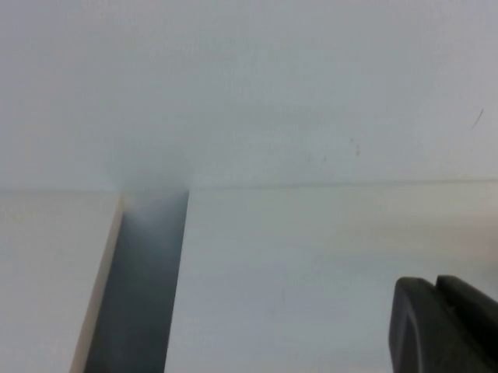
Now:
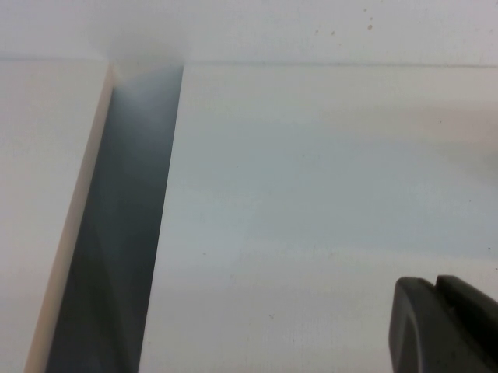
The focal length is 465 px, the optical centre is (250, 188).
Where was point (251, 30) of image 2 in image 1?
[250, 160]
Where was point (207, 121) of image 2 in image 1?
[211, 245]
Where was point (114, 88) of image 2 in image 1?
[124, 215]
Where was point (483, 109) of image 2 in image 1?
[472, 224]
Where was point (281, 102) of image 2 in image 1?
[280, 224]
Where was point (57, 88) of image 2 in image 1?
[71, 220]
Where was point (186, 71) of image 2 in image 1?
[191, 198]
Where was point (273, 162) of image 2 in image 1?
[275, 285]
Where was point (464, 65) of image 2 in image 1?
[450, 182]
